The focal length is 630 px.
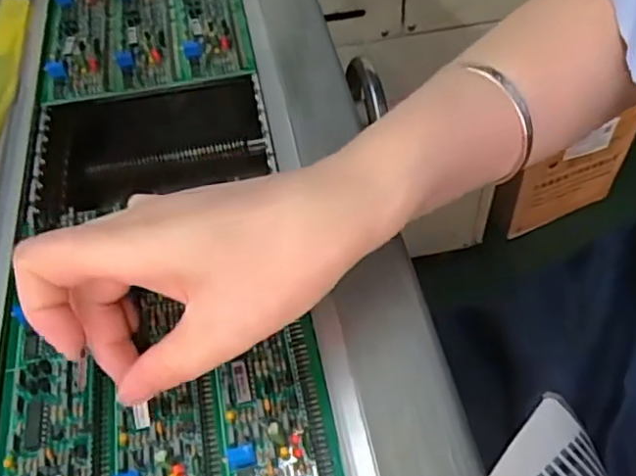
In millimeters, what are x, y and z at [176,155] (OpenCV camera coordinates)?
(-99, -58, 443)

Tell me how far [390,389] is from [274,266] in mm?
68

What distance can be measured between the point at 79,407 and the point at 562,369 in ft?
0.920

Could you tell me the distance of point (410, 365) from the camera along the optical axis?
0.770 feet

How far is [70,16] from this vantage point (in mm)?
425

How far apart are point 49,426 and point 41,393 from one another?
15 millimetres

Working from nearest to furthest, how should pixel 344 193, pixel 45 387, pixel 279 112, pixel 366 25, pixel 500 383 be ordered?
pixel 344 193 → pixel 45 387 → pixel 279 112 → pixel 500 383 → pixel 366 25

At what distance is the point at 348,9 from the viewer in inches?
28.78

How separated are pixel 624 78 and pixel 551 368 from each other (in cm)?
18.2

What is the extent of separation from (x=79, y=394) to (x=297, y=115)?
189mm

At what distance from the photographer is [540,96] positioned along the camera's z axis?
29.0 centimetres

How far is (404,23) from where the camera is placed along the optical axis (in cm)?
76.2

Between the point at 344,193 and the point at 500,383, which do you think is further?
the point at 500,383

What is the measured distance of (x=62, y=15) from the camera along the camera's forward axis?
42.5 cm

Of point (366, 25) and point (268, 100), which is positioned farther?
point (366, 25)

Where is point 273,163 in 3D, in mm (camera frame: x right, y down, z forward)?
(-23, -40, 337)

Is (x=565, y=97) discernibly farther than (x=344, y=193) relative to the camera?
Yes

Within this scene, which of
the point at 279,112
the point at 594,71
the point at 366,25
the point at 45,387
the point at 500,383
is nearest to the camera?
the point at 45,387

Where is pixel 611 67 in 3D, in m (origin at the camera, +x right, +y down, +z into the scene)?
(0.138, -0.080, 0.292)

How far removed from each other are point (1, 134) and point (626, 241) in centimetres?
38.7

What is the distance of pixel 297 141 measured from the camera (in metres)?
0.344

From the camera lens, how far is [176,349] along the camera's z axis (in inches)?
8.50

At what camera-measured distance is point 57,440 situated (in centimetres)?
24.0
